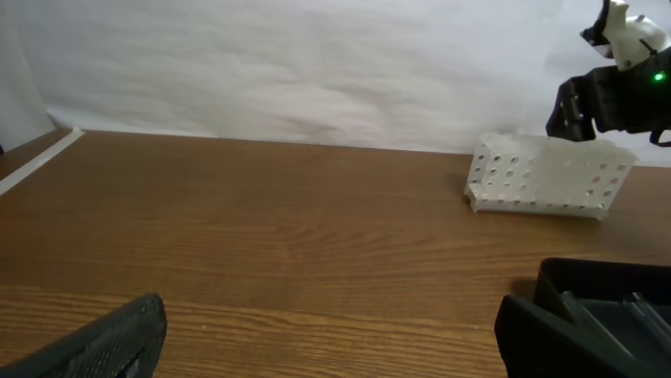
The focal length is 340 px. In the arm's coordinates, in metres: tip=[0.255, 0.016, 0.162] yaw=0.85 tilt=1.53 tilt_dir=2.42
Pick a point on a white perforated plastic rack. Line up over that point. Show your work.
White perforated plastic rack: at (541, 174)
Going straight down, the gripper lands: below the picture
Gap right in the picture ≈ 0.259 m
Gap up in the picture ≈ 0.341 m
Picture right, in the arm's axes = (cos(yaw), sin(yaw)) = (cos(0.85), sin(0.85)) = (0.660, 0.751)
Picture up, in the arm's axes = (-sin(yaw), cos(yaw)) = (-0.751, 0.660)
Move = gap right · picture right + gap up · picture up = 0.259 · (0.660, 0.751) + 0.341 · (-0.751, 0.660) = (-0.085, 0.420) m
Target = tip + move = (0.255, 0.016) + (-0.085, 0.420) = (0.170, 0.436) m
Length of the move = √((-0.085)² + 0.420²) = 0.429 m
Lined up to begin with (within 0.02 m)? 0.429 ≥ 0.02, so no
